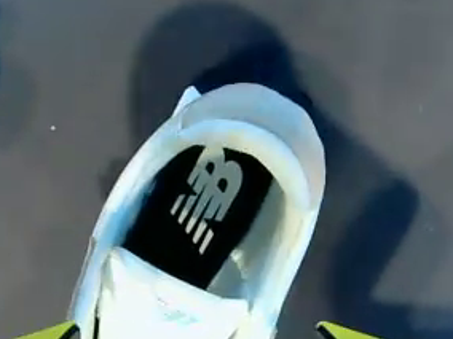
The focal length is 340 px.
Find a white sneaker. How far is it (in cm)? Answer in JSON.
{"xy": [208, 220], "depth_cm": 18.2}
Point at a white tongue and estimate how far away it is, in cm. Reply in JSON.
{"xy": [165, 327], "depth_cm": 13.6}
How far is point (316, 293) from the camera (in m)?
0.23
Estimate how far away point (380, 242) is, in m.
0.22
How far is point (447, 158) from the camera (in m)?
0.20
